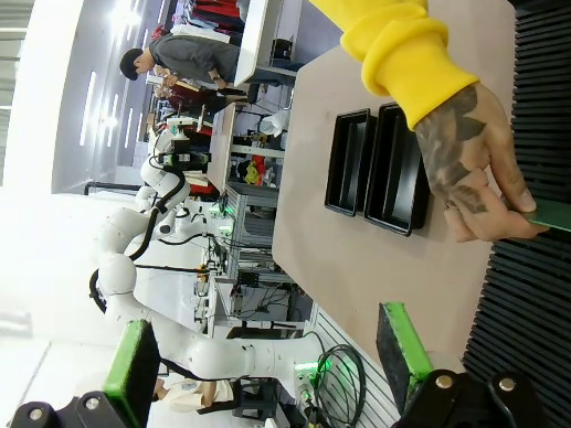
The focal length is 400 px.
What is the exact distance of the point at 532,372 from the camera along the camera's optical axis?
0.975ft

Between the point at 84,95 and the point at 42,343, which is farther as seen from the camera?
the point at 84,95

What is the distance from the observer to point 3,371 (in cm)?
305.4

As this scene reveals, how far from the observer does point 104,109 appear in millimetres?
5158

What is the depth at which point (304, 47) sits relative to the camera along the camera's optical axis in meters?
3.848

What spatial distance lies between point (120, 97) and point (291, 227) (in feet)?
19.138

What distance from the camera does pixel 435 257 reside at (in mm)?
498

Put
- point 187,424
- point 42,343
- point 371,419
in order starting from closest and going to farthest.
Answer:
point 371,419
point 187,424
point 42,343

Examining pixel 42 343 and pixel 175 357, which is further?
pixel 42 343

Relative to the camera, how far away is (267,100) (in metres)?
4.576

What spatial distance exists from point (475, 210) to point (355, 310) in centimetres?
45.6

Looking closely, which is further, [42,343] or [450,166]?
[42,343]

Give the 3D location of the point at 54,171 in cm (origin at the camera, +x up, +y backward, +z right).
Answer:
(45.9, -380.1, -248.3)

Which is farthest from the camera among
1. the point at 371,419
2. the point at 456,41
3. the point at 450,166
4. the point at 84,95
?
the point at 84,95

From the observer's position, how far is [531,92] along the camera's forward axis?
1.096 ft

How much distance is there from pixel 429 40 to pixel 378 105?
1.369 ft

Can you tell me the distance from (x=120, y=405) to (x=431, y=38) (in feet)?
1.003

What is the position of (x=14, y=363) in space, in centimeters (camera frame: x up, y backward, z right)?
(-153.1, -323.8, -277.2)

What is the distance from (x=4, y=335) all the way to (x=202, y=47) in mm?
3819

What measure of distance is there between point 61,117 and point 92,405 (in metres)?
4.448

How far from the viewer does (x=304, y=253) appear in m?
0.961

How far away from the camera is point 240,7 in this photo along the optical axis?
481.0 centimetres

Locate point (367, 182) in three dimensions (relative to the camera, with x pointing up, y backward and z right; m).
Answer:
(0.053, -0.669, 0.139)
